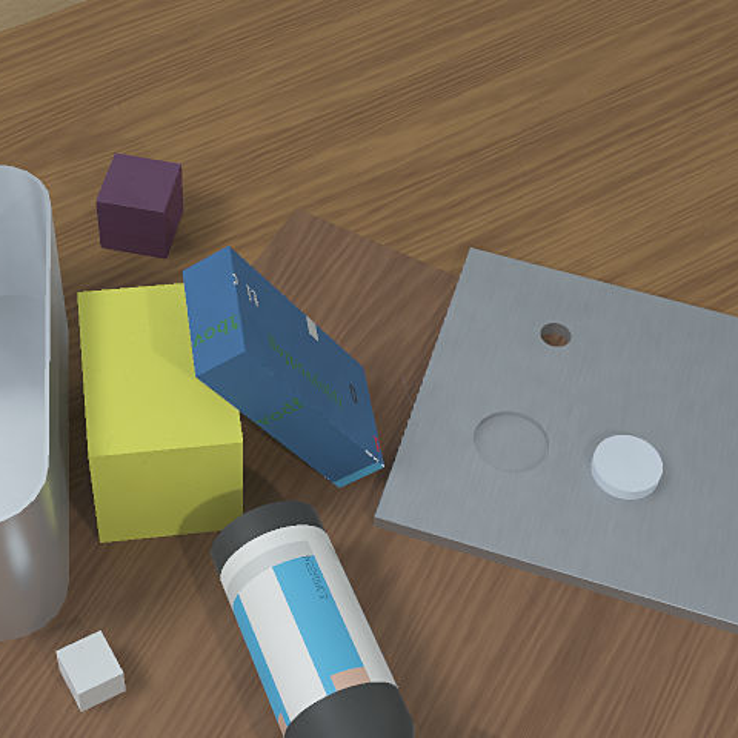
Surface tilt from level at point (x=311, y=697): 32 deg
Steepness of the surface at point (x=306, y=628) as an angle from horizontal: 11 deg
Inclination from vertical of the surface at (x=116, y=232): 0 deg
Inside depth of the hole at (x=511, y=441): 0.004 metres
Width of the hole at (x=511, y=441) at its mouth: 0.041 metres
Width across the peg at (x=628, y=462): 0.036 metres
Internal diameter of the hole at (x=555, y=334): 0.018 metres
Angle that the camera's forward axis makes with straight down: 38 deg
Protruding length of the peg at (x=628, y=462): 0.008 metres
